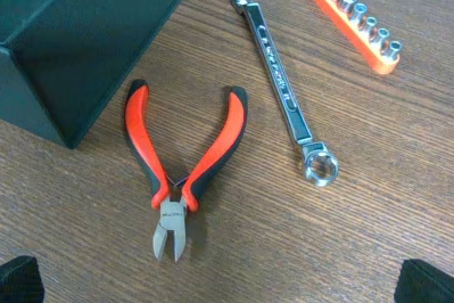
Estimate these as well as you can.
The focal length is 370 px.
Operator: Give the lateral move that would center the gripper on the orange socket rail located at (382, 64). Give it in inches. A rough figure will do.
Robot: 4 inches right
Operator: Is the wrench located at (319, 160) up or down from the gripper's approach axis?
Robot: down
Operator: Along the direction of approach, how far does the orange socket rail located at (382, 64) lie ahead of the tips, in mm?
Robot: 176 millimetres
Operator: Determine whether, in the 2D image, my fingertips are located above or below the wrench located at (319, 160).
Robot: below
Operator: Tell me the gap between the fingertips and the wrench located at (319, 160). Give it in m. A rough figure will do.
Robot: 0.13 metres
